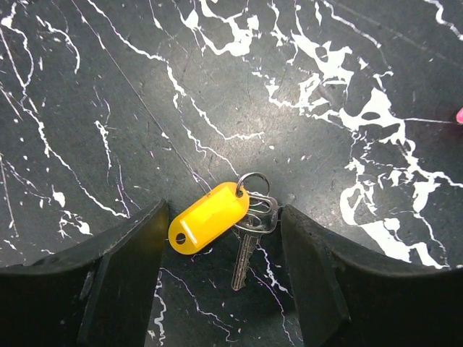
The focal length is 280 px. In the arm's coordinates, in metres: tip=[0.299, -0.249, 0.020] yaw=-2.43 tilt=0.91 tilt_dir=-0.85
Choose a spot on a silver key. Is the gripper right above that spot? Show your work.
Silver key: pixel (246, 254)
Spot straight below the gripper: (222, 211)
Gap right in the image ~ 0.013 m
Gap up in the image ~ -0.023 m
Image right, in the arm's axes = (cos(yaw), sin(yaw)) = (cos(-2.43), sin(-2.43)) = (-0.757, -0.653)
Image up, in the arm's axes = (-sin(yaw), cos(yaw)) = (0.653, -0.757)
Move = gap right * image right + gap up * image up = 0.013 * (-0.757, -0.653) + (-0.023) * (0.653, -0.757) = (-0.025, 0.009) m
New position = tip + move = (0.299, -0.249) + (-0.025, 0.009) = (0.274, -0.240) m
Distance to move = sqrt((-0.025)**2 + 0.009**2) = 0.027 m
Lined up (within 0.02 m)? 0.027 >= 0.02, so no
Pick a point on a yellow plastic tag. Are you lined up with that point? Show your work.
Yellow plastic tag: pixel (208, 216)
Spot straight below the gripper: (222, 211)
Gap right in the image ~ -0.007 m
Gap up in the image ~ -0.002 m
Image right, in the arm's axes = (cos(yaw), sin(yaw)) = (cos(-2.43), sin(-2.43)) = (-0.757, -0.653)
Image up, in the arm's axes = (-sin(yaw), cos(yaw)) = (0.653, -0.757)
Move = gap right * image right + gap up * image up = -0.007 * (-0.757, -0.653) + (-0.002) * (0.653, -0.757) = (0.004, 0.006) m
New position = tip + move = (0.299, -0.249) + (0.004, 0.006) = (0.303, -0.243) m
Distance to move = sqrt(0.004**2 + 0.006**2) = 0.007 m
Lined up (within 0.02 m)? 0.007 < 0.02, so yes
